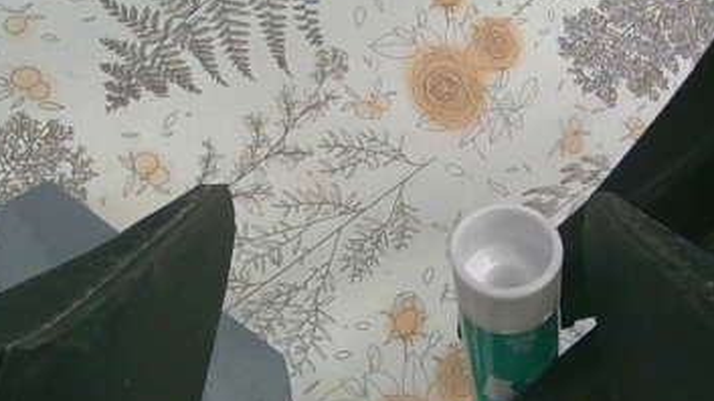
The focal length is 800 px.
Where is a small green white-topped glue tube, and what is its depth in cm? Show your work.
Pixel: (506, 250)
Edges: (461, 319), (559, 305)
Apparent size = sqrt((559 - 461)**2 + (319 - 305)**2) = 99 px
Actual size ~ 1.8 cm
Depth = focal length * actual size / apparent size = 800 * 1.8 / 99 = 14.5 cm
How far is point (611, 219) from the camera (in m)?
0.12
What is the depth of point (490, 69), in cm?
42.4
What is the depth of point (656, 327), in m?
0.10
